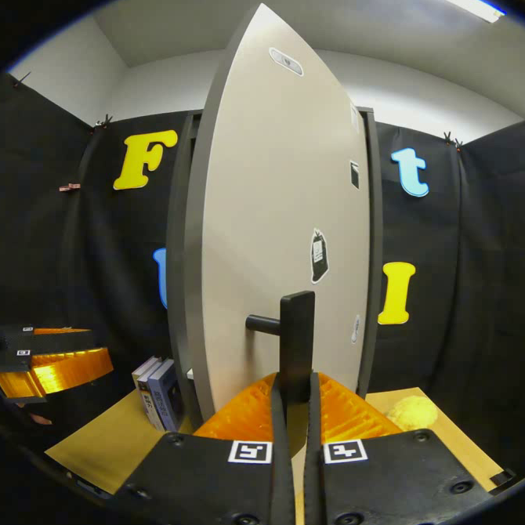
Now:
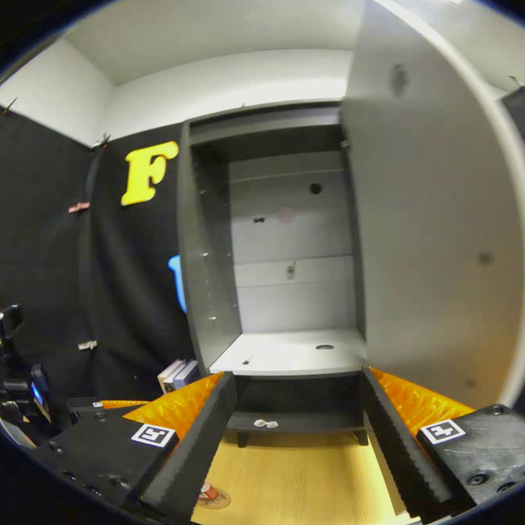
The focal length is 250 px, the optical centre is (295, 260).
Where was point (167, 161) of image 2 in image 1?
[165, 149]
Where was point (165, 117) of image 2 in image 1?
[171, 104]
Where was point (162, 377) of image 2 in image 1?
[136, 374]
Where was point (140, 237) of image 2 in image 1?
[128, 224]
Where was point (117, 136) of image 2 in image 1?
[119, 119]
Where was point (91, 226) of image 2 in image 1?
[79, 209]
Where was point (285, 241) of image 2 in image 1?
hidden
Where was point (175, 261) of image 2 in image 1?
[160, 253]
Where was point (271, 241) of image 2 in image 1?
hidden
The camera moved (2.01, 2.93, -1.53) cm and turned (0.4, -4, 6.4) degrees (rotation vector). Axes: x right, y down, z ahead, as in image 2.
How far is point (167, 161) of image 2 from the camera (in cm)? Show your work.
Match in image 1: (165, 149)
Lens distortion: too large to triangulate
Depth by eye: about 87.8 cm
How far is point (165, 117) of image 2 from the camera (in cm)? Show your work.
Match in image 1: (171, 104)
Lens distortion: too large to triangulate
Depth by eye: about 96.2 cm
